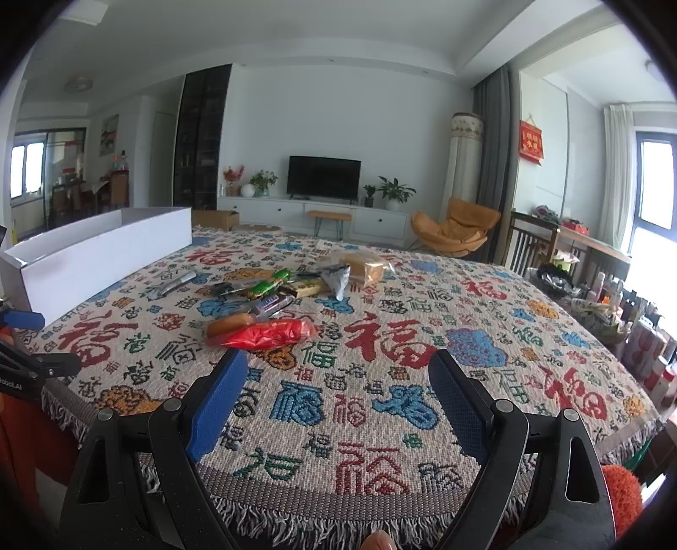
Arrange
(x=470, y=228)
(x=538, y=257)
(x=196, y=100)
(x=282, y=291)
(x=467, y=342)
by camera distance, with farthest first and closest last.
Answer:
(x=196, y=100) → (x=470, y=228) → (x=538, y=257) → (x=282, y=291) → (x=467, y=342)

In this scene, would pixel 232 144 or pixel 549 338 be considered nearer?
pixel 549 338

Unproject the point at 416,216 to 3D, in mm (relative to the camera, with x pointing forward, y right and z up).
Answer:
(2215, 729, 575)

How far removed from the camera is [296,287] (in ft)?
1.362

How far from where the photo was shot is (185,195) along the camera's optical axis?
3.078 metres

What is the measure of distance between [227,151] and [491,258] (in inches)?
133.57

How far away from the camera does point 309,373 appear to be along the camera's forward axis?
0.836 feet

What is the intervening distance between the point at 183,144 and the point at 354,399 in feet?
12.869

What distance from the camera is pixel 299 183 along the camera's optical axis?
3.024 meters

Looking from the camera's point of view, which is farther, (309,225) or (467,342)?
(309,225)

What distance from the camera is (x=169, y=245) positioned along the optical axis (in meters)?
0.536

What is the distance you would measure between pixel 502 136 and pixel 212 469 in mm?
3015

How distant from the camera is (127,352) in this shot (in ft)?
0.741

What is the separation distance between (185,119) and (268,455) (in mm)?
4019

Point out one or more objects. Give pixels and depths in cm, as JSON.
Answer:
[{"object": "bench", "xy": [330, 214], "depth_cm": 281.0}]

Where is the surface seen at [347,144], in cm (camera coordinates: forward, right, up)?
(282.7, 14.0, 163.2)

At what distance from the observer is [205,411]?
0.066 m

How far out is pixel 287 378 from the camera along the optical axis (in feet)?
0.797
